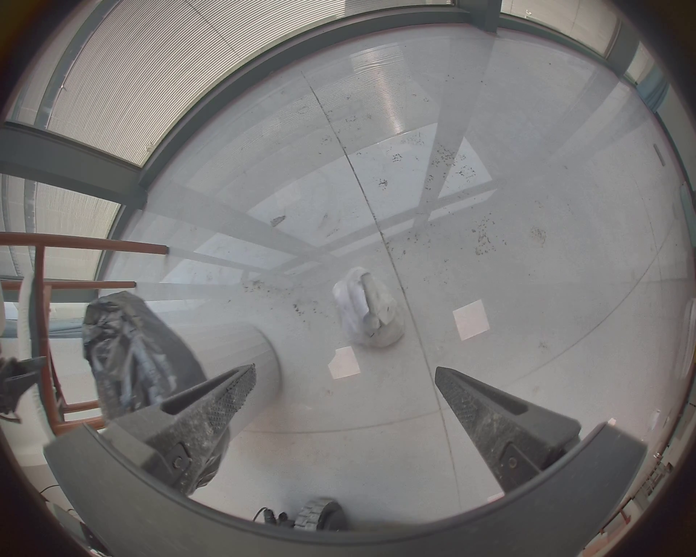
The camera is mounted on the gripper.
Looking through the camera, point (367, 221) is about 11 in away.
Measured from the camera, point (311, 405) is 12 in away.
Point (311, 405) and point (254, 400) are 4 in apart.
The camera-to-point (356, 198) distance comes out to 11 in.
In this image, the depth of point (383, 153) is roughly 11 in.
